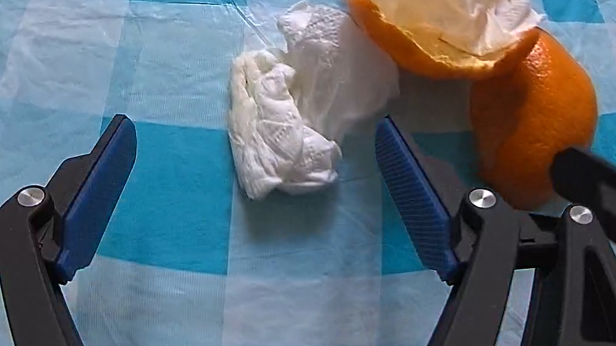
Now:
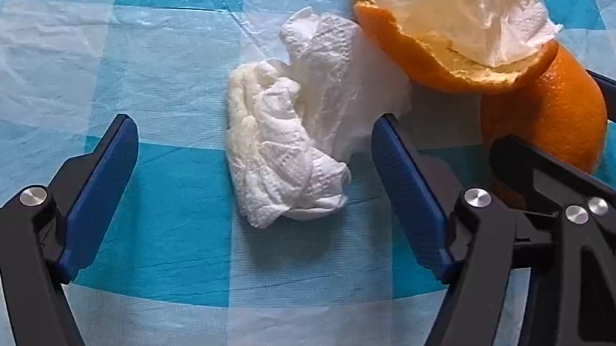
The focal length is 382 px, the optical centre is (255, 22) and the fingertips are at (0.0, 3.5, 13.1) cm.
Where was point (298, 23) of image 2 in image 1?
[295, 14]
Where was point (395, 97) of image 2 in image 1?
[384, 82]
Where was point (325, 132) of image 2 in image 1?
[318, 113]
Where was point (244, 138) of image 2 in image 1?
[244, 118]
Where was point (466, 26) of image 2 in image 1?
[454, 17]
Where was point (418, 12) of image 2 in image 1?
[407, 3]
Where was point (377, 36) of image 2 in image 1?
[365, 25]
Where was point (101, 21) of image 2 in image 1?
[118, 15]
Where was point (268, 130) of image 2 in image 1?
[265, 110]
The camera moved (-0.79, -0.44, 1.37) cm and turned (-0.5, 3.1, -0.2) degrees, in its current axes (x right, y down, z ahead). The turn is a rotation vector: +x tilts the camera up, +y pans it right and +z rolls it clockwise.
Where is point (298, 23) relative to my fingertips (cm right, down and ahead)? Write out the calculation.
In image 1: (295, 14)
Lens distortion: small
With the camera's turn undone = (295, 14) rotated by (0.5, -3.1, 0.2) degrees = (274, 11)
Shift in x = 274 - 298 = -24 px
Pixels from centre = 274 - 255 = 19 px
Depth = (focal length × move right - pixels from centre × move ahead) / shift = (382 × (-0.79) - 19 × 1.37) / (-24) = (-301.78 - 26.03) / (-24) = -327.81 / (-24) = 13.7 cm
Right of the camera = (x - centre x) × depth / focal length = (298 - 255) × 13.7 / 382 = 1.5 cm
Down from the camera = (y - centre y) × depth / focal length = (23 - 22) × 13.7 / 382 = 0.0 cm
From the fingertips = (right, down, depth) - fingertips = (1.5, 0.0, 13.7) - (0.0, 3.5, 13.1) = (1.5, -3.5, 0.6) cm
Between the fingers? no
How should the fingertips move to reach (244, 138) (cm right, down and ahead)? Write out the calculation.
In image 1: (244, 118)
Lens distortion: too large to triangulate
Depth ≈ 11.7 cm
Right of the camera ≈ -0.3 cm
Down from the camera ≈ 3.7 cm
From the fingertips = (right, down, depth) - fingertips = (-0.3, 3.7, 11.7) - (0.0, 3.5, 13.1) = (-0.3, 0.2, -1.4) cm
Between the fingers? yes
